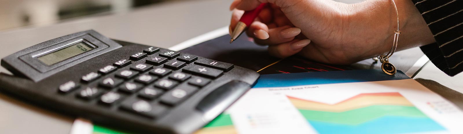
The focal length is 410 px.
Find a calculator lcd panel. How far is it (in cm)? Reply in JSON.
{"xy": [64, 53], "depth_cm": 26.8}
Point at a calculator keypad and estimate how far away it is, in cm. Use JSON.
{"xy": [148, 81], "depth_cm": 22.7}
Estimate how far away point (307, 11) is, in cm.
30.1
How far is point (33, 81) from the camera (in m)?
0.230
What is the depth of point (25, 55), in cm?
25.1
